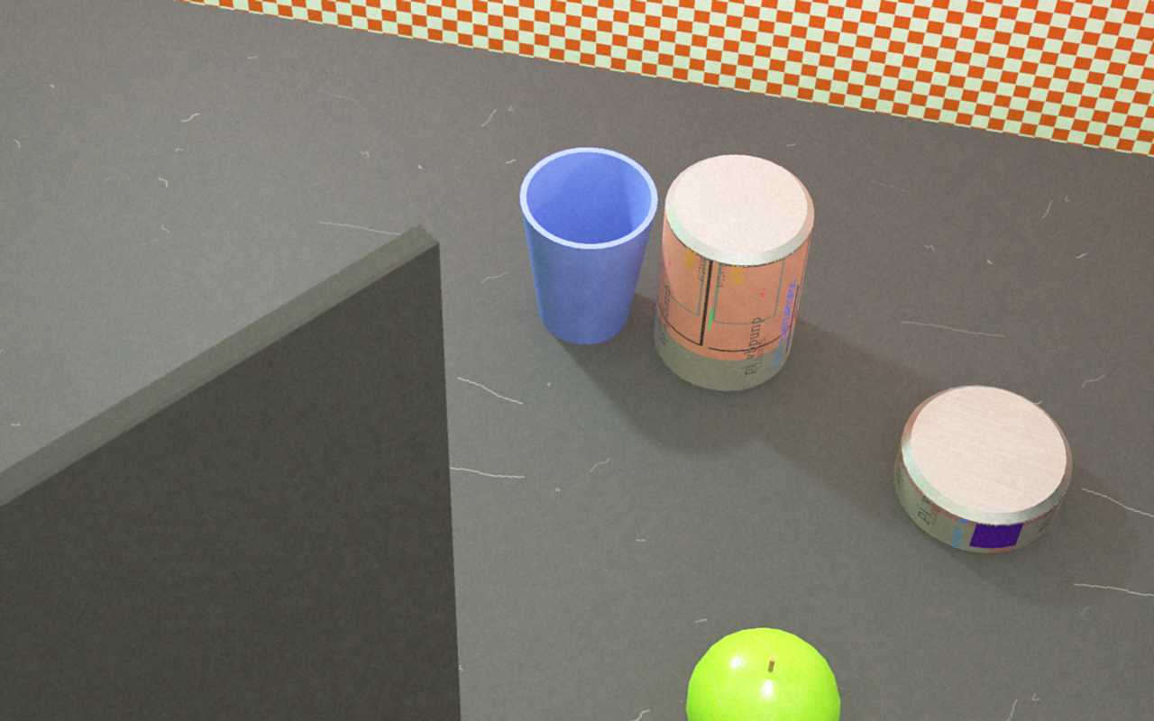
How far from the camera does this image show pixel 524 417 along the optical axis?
101.7cm

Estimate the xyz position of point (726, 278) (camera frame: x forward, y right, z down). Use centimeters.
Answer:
(95.5, 7.3, -4.0)

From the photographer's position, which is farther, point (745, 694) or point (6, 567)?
point (745, 694)

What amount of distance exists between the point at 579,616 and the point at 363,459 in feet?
1.46

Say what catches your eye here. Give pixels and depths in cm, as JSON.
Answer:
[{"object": "cup", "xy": [587, 214], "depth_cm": 104.3}]

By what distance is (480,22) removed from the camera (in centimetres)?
128.3

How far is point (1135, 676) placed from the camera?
93.2 centimetres

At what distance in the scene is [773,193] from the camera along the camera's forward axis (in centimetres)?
97.0

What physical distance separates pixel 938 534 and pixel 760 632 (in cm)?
13.8

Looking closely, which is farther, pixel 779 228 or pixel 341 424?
pixel 779 228

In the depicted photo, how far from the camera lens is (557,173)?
101.7 centimetres

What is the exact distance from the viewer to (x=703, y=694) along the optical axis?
34.02 inches

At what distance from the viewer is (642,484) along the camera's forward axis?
0.99m

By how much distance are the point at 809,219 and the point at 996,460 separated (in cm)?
15.2

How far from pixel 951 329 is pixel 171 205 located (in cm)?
44.1

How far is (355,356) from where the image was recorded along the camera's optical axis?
48.1 cm

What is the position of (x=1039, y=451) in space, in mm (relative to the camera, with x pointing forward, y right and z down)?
(969, 230, 46)

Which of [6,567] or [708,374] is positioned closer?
[6,567]
